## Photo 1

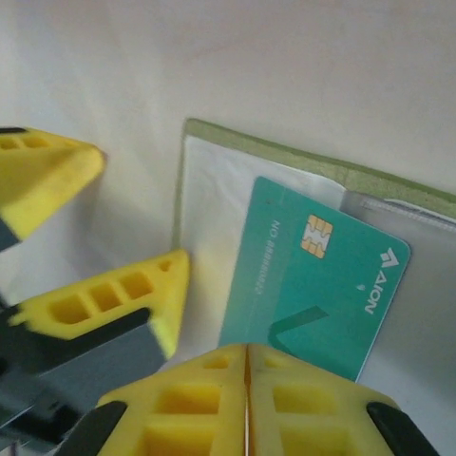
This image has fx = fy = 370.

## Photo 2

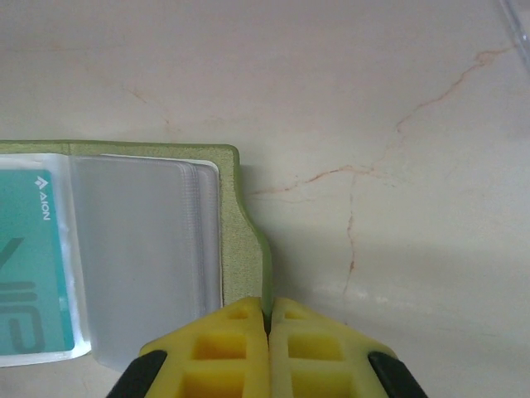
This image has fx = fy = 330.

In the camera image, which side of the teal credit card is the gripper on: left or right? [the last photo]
Right

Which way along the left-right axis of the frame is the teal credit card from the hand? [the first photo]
Right

